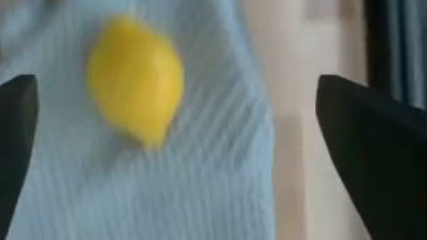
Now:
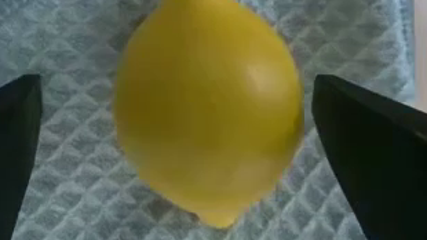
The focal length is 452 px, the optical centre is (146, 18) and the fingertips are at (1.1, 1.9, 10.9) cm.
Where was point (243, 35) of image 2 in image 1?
[150, 44]
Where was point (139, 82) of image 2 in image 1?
[104, 69]
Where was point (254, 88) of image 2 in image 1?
[156, 68]
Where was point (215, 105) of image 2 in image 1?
[142, 72]
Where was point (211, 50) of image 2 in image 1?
[137, 46]
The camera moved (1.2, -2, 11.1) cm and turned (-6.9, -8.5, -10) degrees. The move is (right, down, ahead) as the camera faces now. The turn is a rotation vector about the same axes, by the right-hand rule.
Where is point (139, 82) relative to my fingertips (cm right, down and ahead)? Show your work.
Same point in image 1: (104, 69)
Lens distortion: small
With the camera's turn undone = (104, 69) rotated by (6.9, 8.5, 10) degrees = (168, 12)
Disparity in y = 12 − 82 = -70 px
Pixels from centre = 12 − 18 = -6 px
Depth = (focal length × move down − pixels from centre × move ahead) ÷ disparity = (452 × (-2) − (-6) × 11.1) ÷ (-70) = (-904 − (-66.6)) ÷ (-70) = -837.4 ÷ (-70) = 12.0 cm
Right of the camera = (x − centre x) × depth ÷ focal length = (139 − 146) × 12.0 ÷ 452 = -0.2 cm
Down from the camera = (y − centre y) × depth ÷ focal length = (82 − 18) × 12.0 ÷ 452 = 1.7 cm
Offset = (right, down, depth) − fingertips = (-0.2, 1.7, 12.0) − (1.1, 1.9, 10.9) = (-1.3, -0.2, 1.1) cm
Between the fingers? maybe
